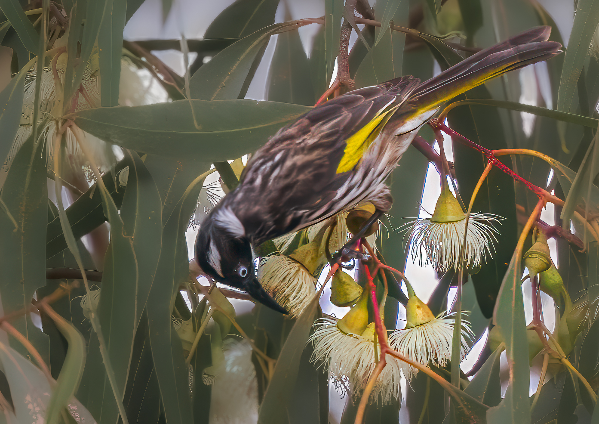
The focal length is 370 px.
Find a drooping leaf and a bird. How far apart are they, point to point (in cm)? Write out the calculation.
Drooping leaf: at (181, 131), depth ≈ 13.7 cm
Bird: at (339, 158), depth ≈ 13.7 cm
Offset across the image ≈ 5.9 cm
Depth offset = 13.7 - 13.7 = 0.0 cm
Distance = sqrt(offset across the image^2 + depth offset^2) = sqrt(5.9^2 + 0.0^2) = 5.9 cm
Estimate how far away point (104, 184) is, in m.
0.152
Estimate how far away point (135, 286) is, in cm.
14.8
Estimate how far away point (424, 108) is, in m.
0.144
